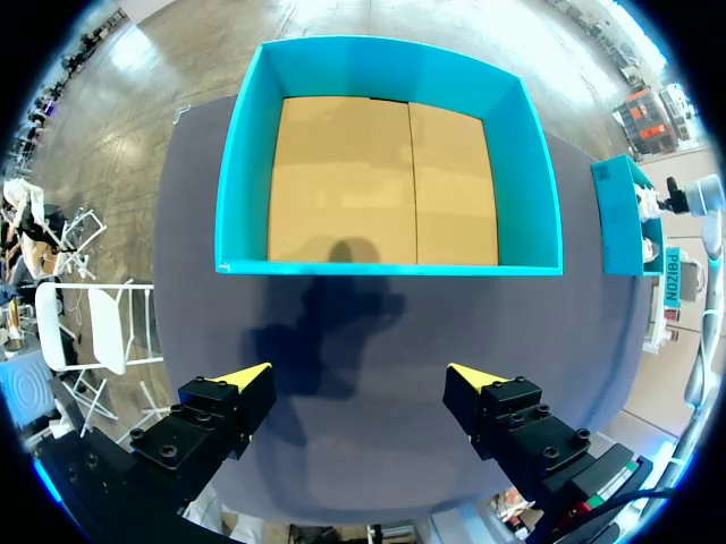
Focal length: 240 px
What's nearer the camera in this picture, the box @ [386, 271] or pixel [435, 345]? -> box @ [386, 271]
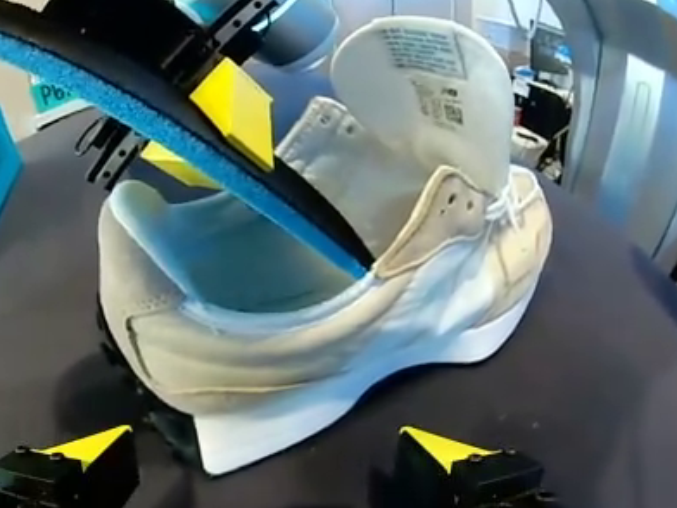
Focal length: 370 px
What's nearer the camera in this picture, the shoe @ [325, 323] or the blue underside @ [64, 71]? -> blue underside
